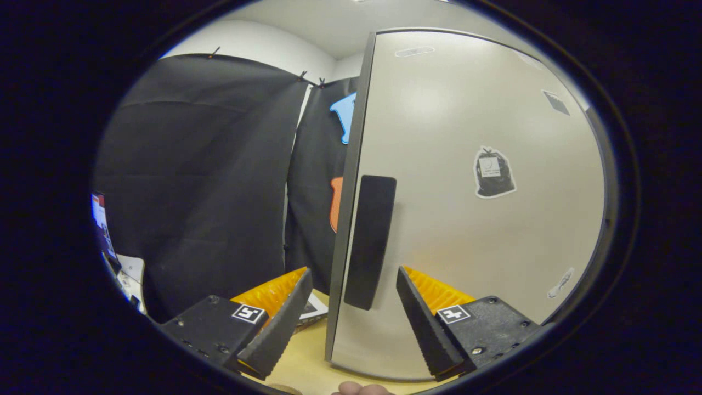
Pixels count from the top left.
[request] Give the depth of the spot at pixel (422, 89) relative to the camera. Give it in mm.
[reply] 145mm
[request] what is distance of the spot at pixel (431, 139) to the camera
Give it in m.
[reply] 0.146m
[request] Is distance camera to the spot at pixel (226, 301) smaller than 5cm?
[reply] no
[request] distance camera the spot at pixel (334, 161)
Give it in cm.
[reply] 85.3cm
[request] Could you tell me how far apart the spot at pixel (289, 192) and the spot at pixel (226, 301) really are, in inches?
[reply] 34.7in
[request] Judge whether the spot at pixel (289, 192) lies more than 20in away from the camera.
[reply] yes
